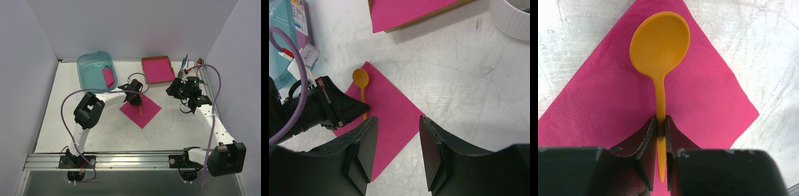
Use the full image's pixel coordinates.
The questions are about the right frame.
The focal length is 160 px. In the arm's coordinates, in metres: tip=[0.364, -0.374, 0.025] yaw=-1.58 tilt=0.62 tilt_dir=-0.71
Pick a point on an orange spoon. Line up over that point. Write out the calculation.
Orange spoon: pixel (659, 45)
Spot straight below the gripper: (660, 115)
Offset right in the picture ≈ -0.009 m
Offset up in the picture ≈ 0.066 m
Picture right, in the arm's axes = (cos(yaw), sin(yaw)) = (cos(-1.58), sin(-1.58)) = (-0.009, -1.000)
Picture up, in the arm's axes = (-sin(yaw), cos(yaw)) = (1.000, -0.009)
Move = offset right * picture right + offset up * picture up = -0.009 * (-0.009, -1.000) + 0.066 * (1.000, -0.009) = (0.066, 0.008) m
Goal = tip + move = (0.364, -0.374) + (0.066, 0.008) = (0.430, -0.366) m
Length of the move = sqrt(0.066^2 + 0.008^2) = 0.066 m
Lined up to begin with (within 0.02 m)? 0.066 >= 0.02, so no
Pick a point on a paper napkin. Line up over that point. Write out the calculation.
Paper napkin: pixel (599, 102)
Spot straight below the gripper: (660, 115)
Offset right in the picture ≈ -0.051 m
Offset up in the picture ≈ 0.024 m
Picture right, in the arm's axes = (cos(yaw), sin(yaw)) = (cos(-1.58), sin(-1.58)) = (-0.009, -1.000)
Picture up, in the arm's axes = (-sin(yaw), cos(yaw)) = (1.000, -0.009)
Move = offset right * picture right + offset up * picture up = -0.051 * (-0.009, -1.000) + 0.024 * (1.000, -0.009) = (0.024, 0.051) m
Goal = tip + move = (0.364, -0.374) + (0.024, 0.051) = (0.388, -0.323) m
Length of the move = sqrt(0.024^2 + 0.051^2) = 0.056 m
Lined up to begin with (within 0.02 m)? 0.056 >= 0.02, so no
